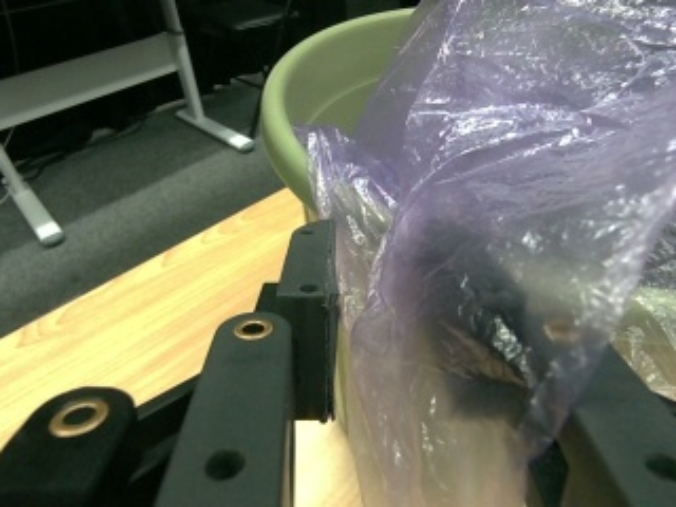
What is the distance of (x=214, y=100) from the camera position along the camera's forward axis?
7.136ft

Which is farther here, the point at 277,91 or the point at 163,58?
the point at 163,58

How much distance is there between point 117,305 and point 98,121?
6.126 feet

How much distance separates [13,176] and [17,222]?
167 millimetres

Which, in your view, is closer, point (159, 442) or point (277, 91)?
point (159, 442)

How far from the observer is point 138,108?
203.5 cm

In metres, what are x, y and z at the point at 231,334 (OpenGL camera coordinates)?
(-0.017, -0.013, -0.072)

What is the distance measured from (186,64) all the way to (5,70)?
0.615m

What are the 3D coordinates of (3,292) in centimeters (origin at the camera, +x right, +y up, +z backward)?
(-94.2, -11.0, -129.4)

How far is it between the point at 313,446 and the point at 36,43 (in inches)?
74.65

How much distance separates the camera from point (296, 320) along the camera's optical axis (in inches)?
3.21

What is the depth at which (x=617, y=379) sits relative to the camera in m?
0.064

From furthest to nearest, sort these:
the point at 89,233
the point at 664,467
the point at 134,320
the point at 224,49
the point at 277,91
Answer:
the point at 224,49
the point at 89,233
the point at 134,320
the point at 277,91
the point at 664,467

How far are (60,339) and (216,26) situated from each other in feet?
5.536

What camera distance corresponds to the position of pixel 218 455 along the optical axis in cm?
5.1

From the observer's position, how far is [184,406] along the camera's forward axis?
0.225 feet

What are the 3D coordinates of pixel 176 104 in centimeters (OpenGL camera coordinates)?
(-74.8, 69.1, -213.0)

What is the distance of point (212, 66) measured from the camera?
2159 mm

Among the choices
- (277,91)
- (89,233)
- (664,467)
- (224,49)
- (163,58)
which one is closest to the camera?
(664,467)

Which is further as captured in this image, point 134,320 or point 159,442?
point 134,320

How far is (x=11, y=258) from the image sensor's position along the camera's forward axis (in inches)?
55.07

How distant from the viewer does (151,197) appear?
1.626 metres
